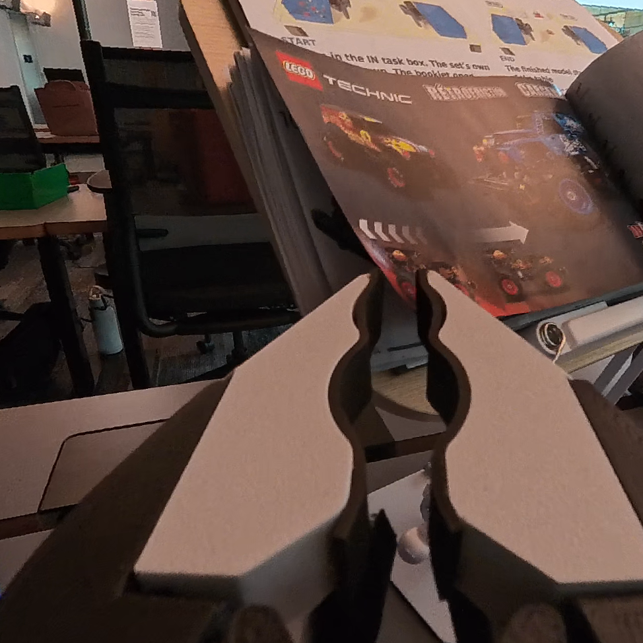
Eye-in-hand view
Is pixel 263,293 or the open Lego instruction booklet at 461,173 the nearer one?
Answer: The open Lego instruction booklet at 461,173
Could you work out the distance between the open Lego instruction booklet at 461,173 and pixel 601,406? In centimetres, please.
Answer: 15.0cm
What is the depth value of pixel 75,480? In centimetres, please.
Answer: 41.7cm
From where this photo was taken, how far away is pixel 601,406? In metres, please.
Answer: 0.082m
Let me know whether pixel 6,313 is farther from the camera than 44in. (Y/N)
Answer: Y
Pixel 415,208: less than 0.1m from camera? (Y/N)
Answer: N
